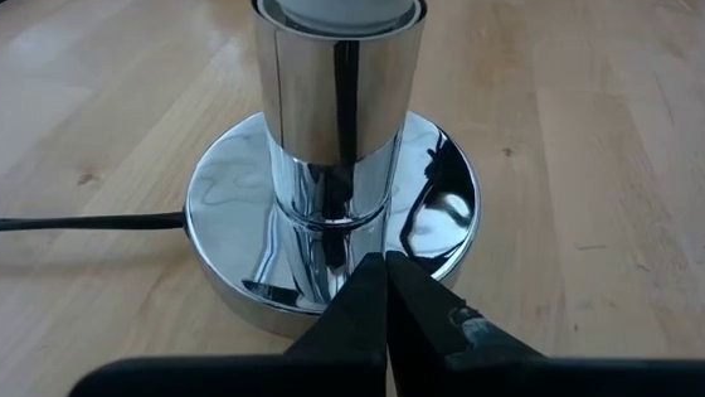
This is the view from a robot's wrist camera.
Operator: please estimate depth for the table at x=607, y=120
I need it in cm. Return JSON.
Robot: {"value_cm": 20.2}
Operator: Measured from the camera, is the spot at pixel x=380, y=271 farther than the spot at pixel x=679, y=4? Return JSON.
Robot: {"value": false}
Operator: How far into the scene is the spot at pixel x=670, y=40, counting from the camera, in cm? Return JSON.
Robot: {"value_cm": 25.6}
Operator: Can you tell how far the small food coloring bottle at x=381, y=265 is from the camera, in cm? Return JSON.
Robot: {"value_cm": null}
